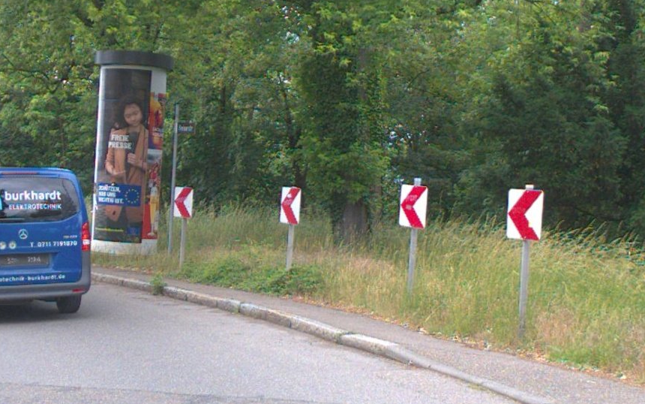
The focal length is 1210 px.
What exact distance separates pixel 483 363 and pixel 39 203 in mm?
6254

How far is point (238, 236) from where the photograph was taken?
22.9 meters

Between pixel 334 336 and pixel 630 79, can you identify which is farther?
pixel 630 79

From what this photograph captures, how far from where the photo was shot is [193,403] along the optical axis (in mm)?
9309

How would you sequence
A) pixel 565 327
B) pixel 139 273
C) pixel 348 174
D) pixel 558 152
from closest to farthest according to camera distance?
pixel 565 327 → pixel 558 152 → pixel 139 273 → pixel 348 174

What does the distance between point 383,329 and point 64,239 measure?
4.16 m

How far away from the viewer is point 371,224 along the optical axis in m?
23.1

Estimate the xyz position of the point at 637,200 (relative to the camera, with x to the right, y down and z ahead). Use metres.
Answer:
(5.29, -0.03, 20.57)

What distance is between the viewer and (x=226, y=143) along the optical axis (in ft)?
124

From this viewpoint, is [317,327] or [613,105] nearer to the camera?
[317,327]

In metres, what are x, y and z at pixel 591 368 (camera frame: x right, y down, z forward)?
(2.40, 1.42, 10.94)

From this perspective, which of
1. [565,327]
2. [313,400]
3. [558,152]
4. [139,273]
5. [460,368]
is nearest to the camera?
[313,400]

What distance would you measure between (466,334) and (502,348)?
41.7 inches

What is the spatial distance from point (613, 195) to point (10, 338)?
428 inches

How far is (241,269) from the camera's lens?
19131 mm

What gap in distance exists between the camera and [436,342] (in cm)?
1232

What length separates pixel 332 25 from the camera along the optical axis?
20.0 m

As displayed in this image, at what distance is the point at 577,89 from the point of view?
21187 millimetres

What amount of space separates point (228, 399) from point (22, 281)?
5.74 m

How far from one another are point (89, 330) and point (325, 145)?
907 cm

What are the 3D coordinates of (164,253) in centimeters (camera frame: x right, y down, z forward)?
(-299, 93, 2278)

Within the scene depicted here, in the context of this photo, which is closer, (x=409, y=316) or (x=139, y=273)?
(x=409, y=316)

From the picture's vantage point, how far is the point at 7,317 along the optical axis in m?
15.4
